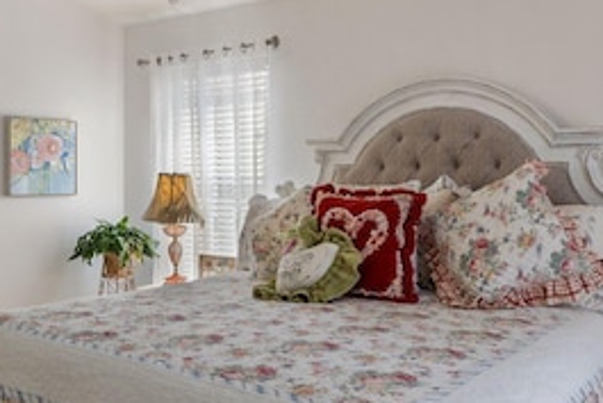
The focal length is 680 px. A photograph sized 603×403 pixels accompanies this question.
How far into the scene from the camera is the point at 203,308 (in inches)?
89.6

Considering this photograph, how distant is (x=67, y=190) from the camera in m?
4.43

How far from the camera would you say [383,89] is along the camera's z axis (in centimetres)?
353

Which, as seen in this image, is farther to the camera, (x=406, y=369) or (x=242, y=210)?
(x=242, y=210)

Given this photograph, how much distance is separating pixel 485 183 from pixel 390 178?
488 mm

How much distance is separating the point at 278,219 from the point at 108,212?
7.04ft

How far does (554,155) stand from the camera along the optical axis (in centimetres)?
292

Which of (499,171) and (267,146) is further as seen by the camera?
(267,146)

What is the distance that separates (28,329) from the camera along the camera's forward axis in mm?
1951

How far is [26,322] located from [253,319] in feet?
2.21

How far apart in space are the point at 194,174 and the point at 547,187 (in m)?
2.19

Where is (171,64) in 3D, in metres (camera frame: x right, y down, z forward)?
(-0.84, -0.89, 4.39)

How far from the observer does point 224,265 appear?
4.12 meters

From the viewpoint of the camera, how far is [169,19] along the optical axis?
14.7 ft

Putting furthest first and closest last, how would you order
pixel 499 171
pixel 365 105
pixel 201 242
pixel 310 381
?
1. pixel 201 242
2. pixel 365 105
3. pixel 499 171
4. pixel 310 381

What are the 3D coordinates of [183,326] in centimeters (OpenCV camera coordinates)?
(-34, 36, 198)

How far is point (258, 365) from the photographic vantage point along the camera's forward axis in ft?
5.20

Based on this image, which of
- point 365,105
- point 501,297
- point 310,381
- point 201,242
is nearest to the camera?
point 310,381

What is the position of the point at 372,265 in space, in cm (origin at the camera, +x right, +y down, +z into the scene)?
(26, 24, 254)

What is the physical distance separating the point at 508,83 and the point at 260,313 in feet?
5.56

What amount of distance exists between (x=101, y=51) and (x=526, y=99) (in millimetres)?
2928

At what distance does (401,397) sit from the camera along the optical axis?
4.50 feet

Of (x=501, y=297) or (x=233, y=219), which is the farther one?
(x=233, y=219)
